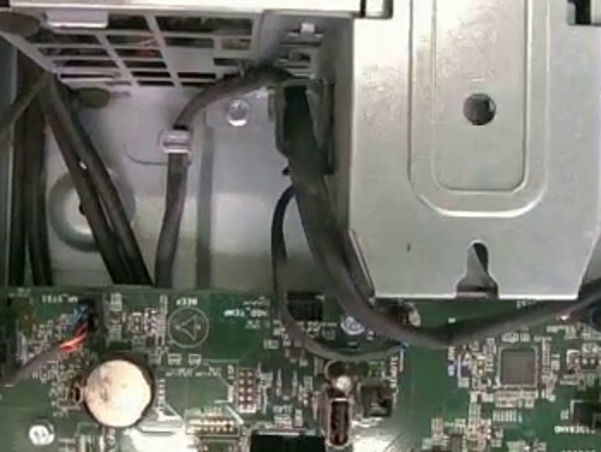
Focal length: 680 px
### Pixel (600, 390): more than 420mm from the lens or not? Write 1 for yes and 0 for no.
0

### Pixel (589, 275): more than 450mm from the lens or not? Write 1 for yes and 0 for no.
0

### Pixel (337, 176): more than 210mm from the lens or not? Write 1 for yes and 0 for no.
0

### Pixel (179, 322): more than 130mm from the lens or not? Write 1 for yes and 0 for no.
1

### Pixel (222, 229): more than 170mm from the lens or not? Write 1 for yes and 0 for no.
1

